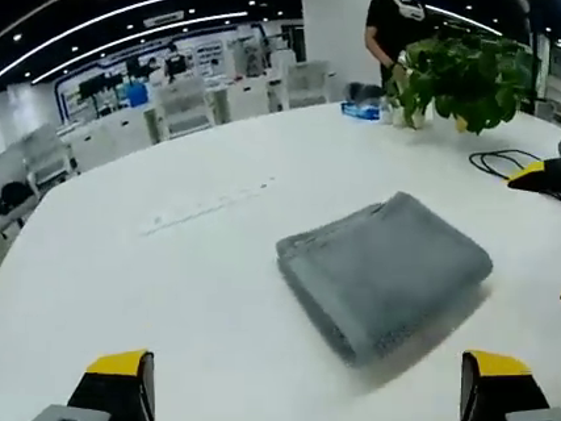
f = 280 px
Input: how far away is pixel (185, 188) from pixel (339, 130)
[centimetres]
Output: ~46.6 cm
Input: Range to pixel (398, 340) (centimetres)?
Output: ~19.6 cm
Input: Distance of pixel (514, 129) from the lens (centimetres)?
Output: ~79.6 cm
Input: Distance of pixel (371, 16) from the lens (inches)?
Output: ~51.1 in
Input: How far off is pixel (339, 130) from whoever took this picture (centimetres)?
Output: ~78.1 cm
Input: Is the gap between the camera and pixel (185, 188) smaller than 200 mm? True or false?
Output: false
